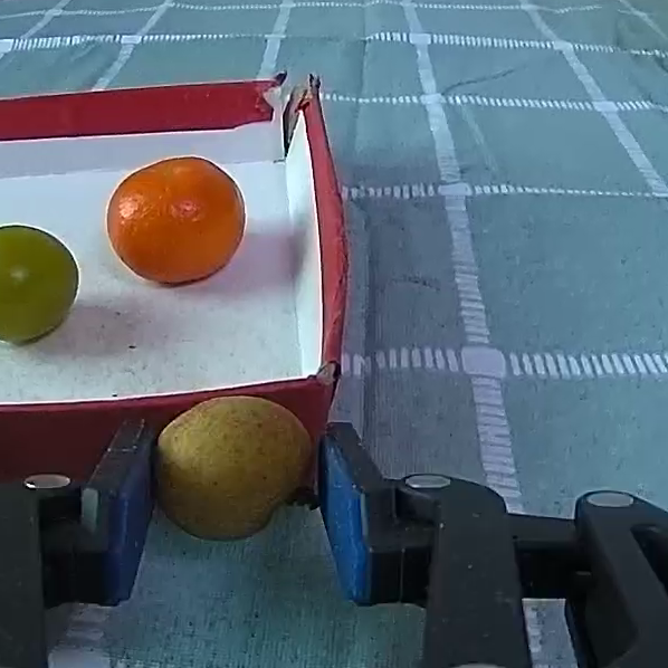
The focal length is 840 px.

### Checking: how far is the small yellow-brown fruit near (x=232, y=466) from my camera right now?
That's 5 in.

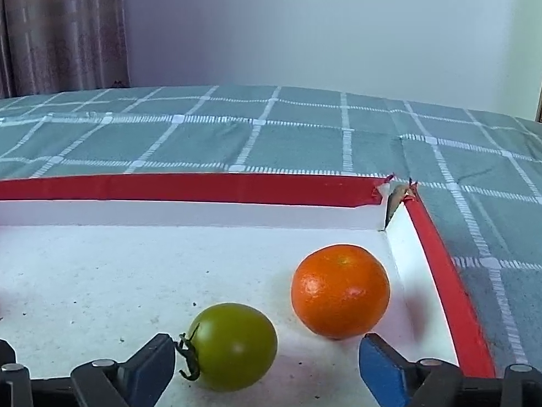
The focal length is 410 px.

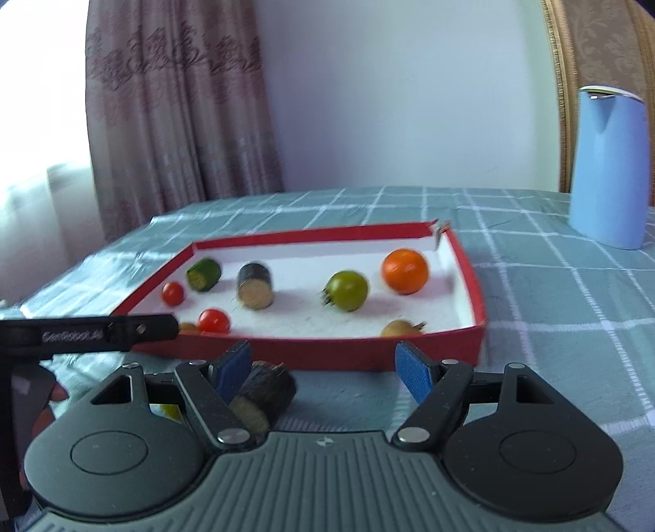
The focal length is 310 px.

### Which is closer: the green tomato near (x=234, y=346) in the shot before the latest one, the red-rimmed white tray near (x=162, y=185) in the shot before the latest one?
Should be the green tomato.

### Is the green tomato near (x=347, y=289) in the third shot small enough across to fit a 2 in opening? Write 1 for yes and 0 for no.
1

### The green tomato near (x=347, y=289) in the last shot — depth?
Approximately 10 in.

